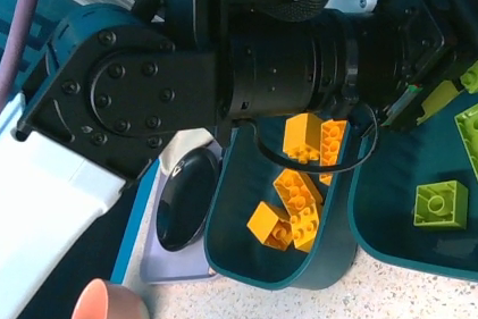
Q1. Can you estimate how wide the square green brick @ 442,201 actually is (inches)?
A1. ~1.5 inches

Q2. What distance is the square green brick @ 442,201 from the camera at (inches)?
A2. ~12.8 inches

